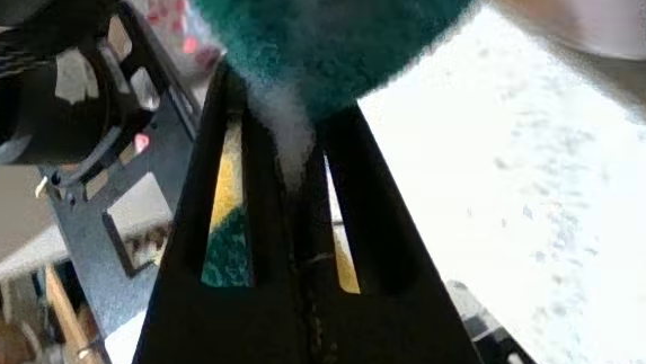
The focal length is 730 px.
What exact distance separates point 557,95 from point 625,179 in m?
0.029

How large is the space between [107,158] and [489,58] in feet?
1.117

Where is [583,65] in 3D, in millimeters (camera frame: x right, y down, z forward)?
(71, -33, 215)

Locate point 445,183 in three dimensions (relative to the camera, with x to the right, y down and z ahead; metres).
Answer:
(0.042, 0.000, 0.268)

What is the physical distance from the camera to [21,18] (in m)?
0.123

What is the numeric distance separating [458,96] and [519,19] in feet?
0.115

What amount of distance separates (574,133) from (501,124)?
2.5 centimetres

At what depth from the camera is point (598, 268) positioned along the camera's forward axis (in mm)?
232

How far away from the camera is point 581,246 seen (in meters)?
0.234

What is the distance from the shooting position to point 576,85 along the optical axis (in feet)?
0.705

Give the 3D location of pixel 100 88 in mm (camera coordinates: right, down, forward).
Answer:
(-153, -64, 481)

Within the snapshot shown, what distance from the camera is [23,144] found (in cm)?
44.1

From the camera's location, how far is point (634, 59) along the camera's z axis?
0.218 m

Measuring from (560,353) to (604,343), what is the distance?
0.060 feet

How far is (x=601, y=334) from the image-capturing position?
0.239 meters

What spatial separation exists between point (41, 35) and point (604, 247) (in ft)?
0.563

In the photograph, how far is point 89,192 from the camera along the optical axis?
529mm

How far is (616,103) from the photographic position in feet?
0.685
